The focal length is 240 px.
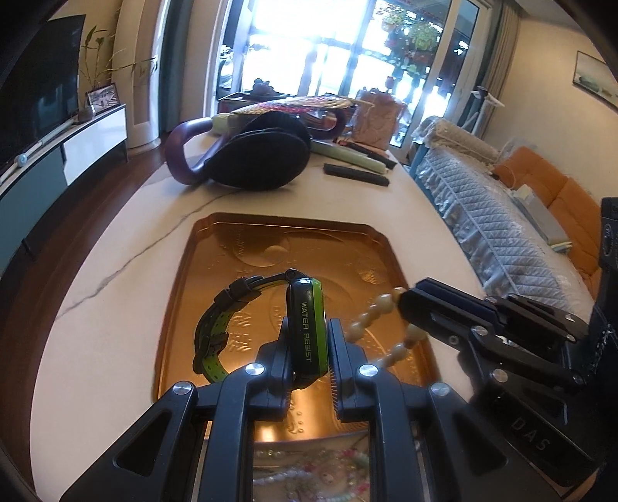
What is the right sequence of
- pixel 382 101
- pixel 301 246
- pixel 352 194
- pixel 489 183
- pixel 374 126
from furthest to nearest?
1. pixel 489 183
2. pixel 374 126
3. pixel 382 101
4. pixel 352 194
5. pixel 301 246

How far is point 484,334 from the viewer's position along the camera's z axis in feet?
0.268

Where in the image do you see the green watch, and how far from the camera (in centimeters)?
(307, 328), 9.1 centimeters

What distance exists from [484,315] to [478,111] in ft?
7.498

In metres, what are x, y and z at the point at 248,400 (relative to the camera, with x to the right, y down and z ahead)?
(-0.020, 0.045, 0.066)

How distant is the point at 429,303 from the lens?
0.108 m

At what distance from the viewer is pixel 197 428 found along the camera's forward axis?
0.059 metres

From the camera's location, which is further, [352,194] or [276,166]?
[352,194]

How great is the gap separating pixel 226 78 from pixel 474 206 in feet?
8.974

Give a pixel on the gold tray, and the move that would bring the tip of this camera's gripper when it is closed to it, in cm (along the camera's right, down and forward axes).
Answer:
(270, 247), offset (-4.7, -5.2, 15.3)

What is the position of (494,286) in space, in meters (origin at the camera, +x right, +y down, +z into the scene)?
(0.770, 0.103, 0.771)

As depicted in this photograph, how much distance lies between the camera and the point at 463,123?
5.125 ft

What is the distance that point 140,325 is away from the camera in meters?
0.177

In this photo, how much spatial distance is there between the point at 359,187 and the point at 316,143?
17.1 centimetres

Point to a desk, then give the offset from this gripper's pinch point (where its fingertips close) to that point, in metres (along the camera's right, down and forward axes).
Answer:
(128, 270), offset (-0.206, -0.024, 0.080)

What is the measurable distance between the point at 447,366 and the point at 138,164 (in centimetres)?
170.2

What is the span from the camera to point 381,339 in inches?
8.94

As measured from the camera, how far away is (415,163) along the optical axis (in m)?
1.478

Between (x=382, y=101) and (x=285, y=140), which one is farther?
(x=382, y=101)

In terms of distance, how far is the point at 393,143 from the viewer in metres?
2.040
